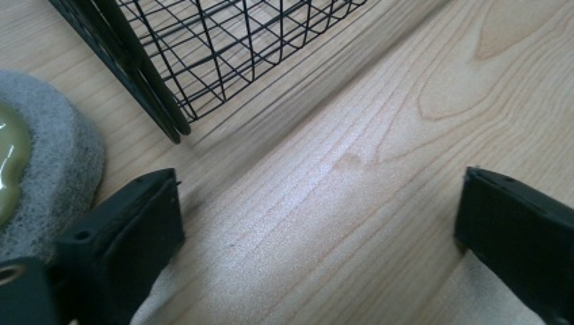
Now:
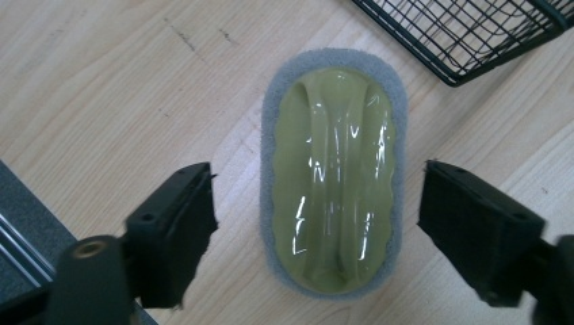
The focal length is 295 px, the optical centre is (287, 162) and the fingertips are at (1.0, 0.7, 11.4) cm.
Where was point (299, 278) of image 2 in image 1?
out of view
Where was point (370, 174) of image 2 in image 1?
out of view
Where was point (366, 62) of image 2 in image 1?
[17, 87]
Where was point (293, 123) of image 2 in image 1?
out of view
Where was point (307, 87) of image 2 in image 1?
out of view
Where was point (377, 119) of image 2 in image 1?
out of view
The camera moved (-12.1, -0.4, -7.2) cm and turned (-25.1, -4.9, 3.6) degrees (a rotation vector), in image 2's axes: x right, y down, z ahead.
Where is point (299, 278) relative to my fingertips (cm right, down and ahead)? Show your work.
In image 1: out of view, so can't triangulate
Estimated depth ≈ 14.3 cm
Right of the camera = (x - centre x) · depth / focal length = (299 - 287) · 14.3 / 295 = 0.6 cm
Down from the camera = (y - centre y) · depth / focal length = (278 - 162) · 14.3 / 295 = 5.6 cm
From the fingertips = (right, down, depth) - fingertips = (0.6, 5.6, 14.3) - (1.0, 0.7, 11.4) = (-0.4, 4.9, 2.9) cm
Would closing now pinch that exact spot? no
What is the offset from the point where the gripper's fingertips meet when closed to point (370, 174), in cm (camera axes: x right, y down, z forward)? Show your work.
In image 1: out of view, so can't triangulate
Estimated depth ≈ 14.1 cm
Right of the camera = (x - centre x) · depth / focal length = (370 - 287) · 14.1 / 295 = 4.0 cm
Down from the camera = (y - centre y) · depth / focal length = (174 - 162) · 14.1 / 295 = 0.6 cm
From the fingertips = (right, down, depth) - fingertips = (4.0, 0.6, 14.1) - (1.0, 0.7, 11.4) = (3.0, -0.1, 2.7) cm
Would closing now pinch that exact spot? no
